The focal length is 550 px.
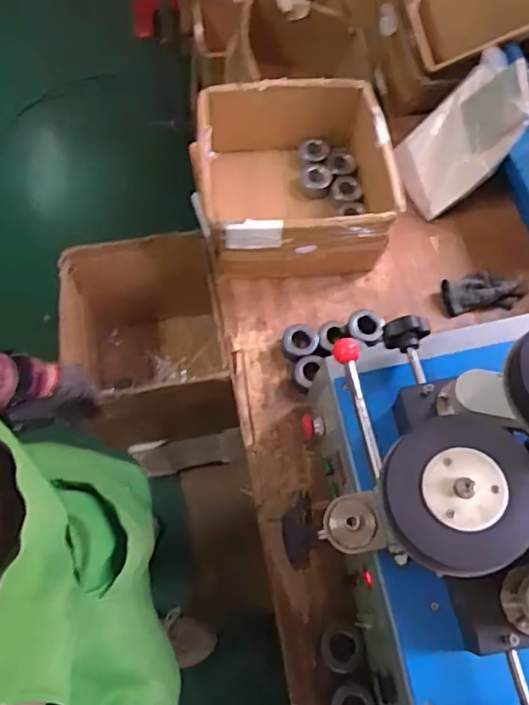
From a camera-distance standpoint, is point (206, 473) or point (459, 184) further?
point (206, 473)

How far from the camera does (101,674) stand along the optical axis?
1.790 feet

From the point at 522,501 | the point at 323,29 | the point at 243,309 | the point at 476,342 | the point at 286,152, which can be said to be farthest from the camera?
the point at 323,29

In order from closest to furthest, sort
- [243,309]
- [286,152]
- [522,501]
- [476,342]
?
[522,501] → [476,342] → [243,309] → [286,152]

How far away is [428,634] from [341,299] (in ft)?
1.92

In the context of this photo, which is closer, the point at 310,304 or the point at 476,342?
the point at 476,342

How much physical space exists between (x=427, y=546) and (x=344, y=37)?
4.225 ft

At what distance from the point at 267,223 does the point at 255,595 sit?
89.2 cm

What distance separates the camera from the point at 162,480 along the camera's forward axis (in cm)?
149.4

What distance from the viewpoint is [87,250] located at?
1050mm

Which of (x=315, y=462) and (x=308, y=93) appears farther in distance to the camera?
(x=308, y=93)

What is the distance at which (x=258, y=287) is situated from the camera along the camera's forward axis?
1.04 m

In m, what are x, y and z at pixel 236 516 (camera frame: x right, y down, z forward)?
(-0.073, 0.423, 1.423)

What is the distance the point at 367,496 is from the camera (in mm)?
592

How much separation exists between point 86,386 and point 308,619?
458mm

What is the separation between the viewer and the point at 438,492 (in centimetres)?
48.2

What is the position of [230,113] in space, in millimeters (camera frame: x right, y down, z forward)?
(-65, -451, 1041)

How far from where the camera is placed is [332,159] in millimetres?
1138

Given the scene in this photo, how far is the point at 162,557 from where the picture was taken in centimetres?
139.9

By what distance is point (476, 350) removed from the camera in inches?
30.18

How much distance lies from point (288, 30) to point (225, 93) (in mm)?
510

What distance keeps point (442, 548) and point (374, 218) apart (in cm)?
59.4

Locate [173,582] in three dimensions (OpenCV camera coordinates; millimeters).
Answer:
(-223, 567, 1362)
